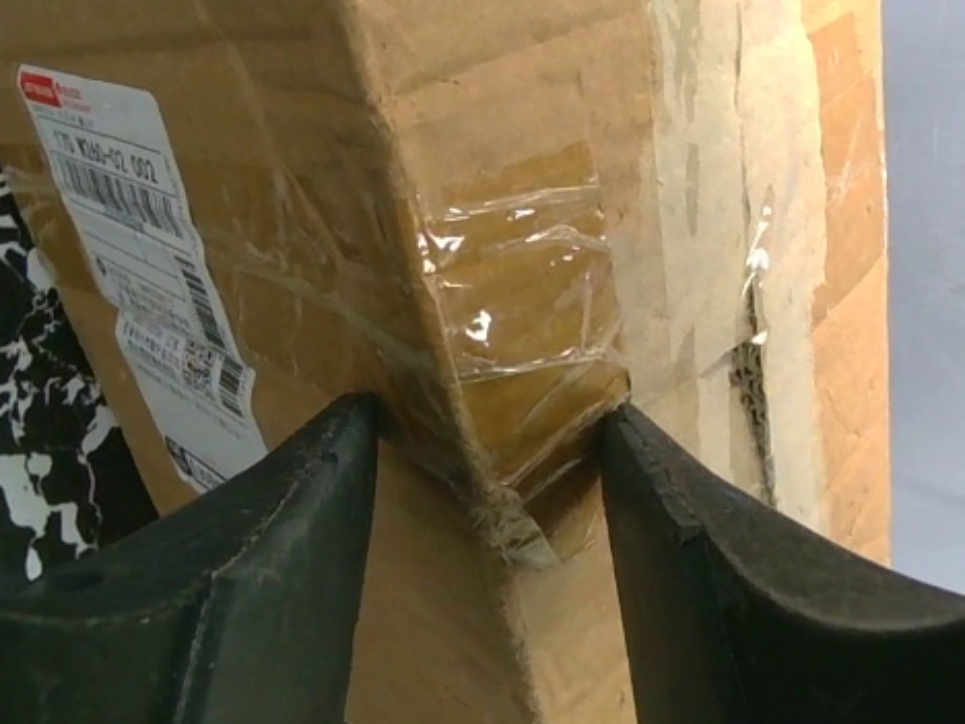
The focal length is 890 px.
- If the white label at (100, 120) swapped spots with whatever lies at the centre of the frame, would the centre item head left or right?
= left
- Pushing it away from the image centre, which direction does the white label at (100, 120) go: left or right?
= left
